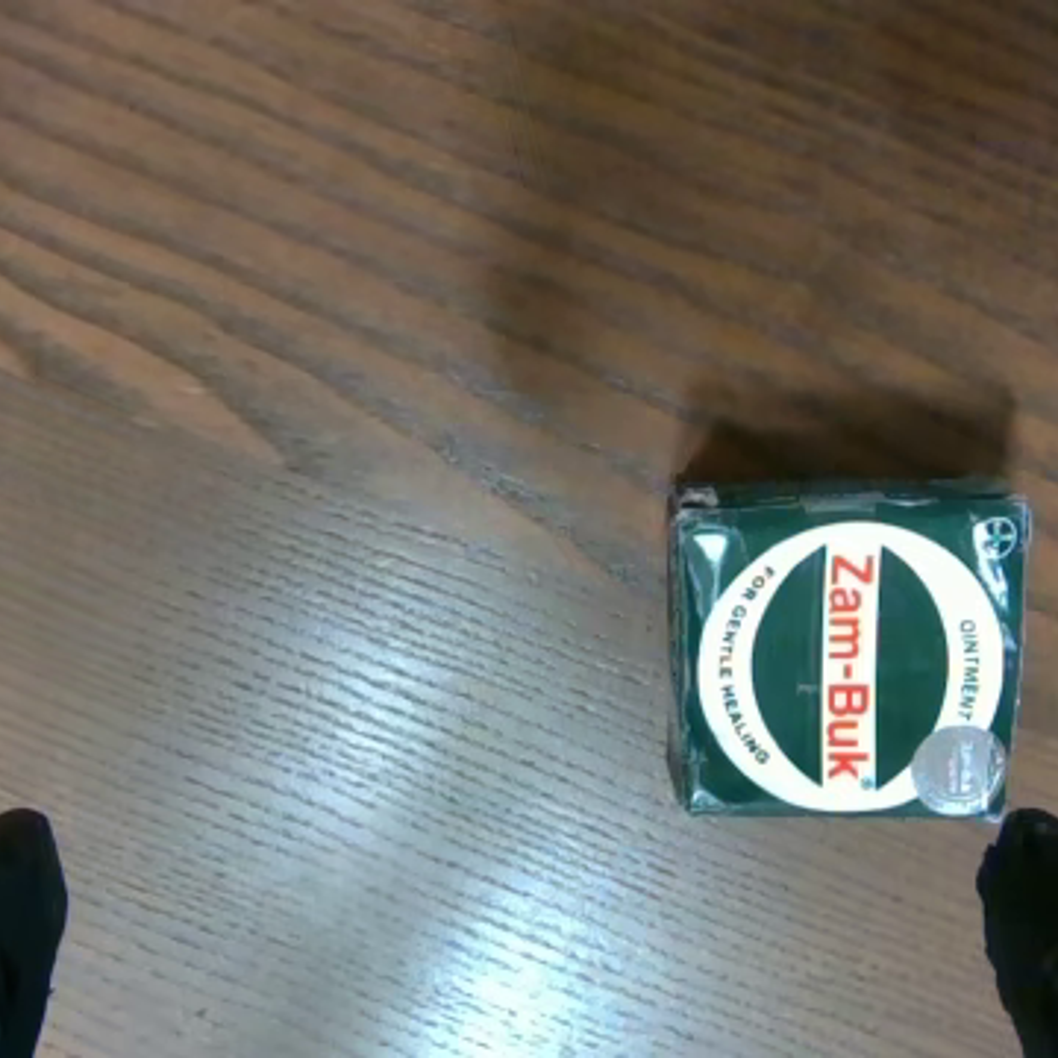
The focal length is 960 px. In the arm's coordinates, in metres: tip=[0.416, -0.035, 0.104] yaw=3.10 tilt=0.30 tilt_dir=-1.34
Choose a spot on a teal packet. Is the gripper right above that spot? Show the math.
Teal packet: pixel (847, 586)
Going straight down, the gripper lands at: (551, 601)
Error right in the image ≈ 0.056 m
Error up in the image ≈ 0.010 m
Image right, in the arm's axes = (cos(yaw), sin(yaw)) = (cos(3.10), sin(3.10)) = (-0.999, 0.042)
Image up, in the arm's axes = (-sin(yaw), cos(yaw)) = (-0.042, -0.999)
Move = error right × image right + error up × image up = 0.056 × (-0.999, 0.042) + 0.010 × (-0.042, -0.999) = (-0.056, -0.008) m
Target = tip + move = (0.416, -0.035) + (-0.056, -0.008) = (0.360, -0.043) m
Distance to move = √((-0.056)² + (-0.008)²) = 0.057 m
Lined up (within 0.02 m)? 0.057 ≥ 0.02, so no
